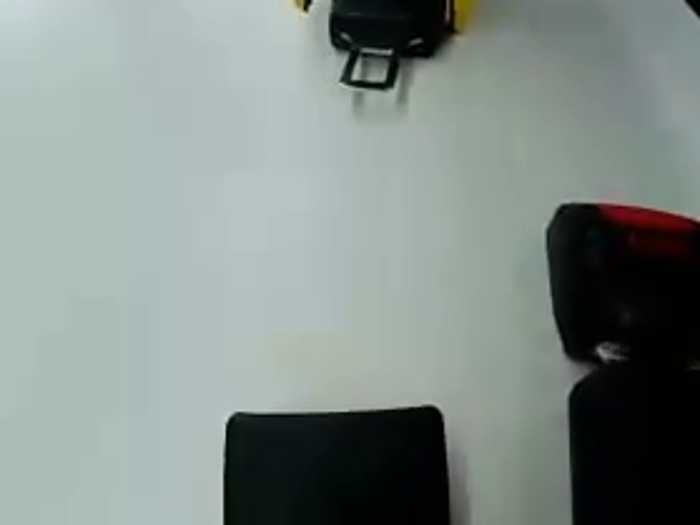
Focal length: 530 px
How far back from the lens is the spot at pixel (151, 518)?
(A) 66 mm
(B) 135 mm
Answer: (B)
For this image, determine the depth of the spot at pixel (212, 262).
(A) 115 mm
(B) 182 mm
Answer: (B)
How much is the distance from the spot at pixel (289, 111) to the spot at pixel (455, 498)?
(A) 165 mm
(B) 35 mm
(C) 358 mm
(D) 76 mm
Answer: (A)
